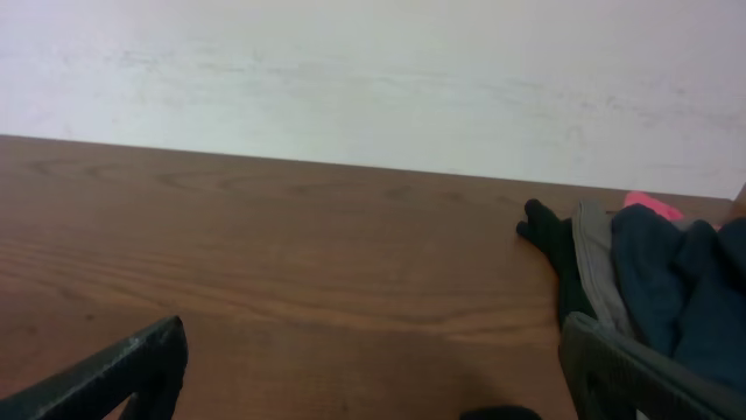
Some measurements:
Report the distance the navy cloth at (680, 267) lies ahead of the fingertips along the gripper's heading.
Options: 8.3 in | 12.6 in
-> 8.3 in
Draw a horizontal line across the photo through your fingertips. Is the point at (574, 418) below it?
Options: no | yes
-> yes
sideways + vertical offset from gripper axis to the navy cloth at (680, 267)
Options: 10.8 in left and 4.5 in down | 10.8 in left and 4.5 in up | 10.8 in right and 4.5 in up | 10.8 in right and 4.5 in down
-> 10.8 in right and 4.5 in down
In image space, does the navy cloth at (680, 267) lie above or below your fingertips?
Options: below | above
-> above
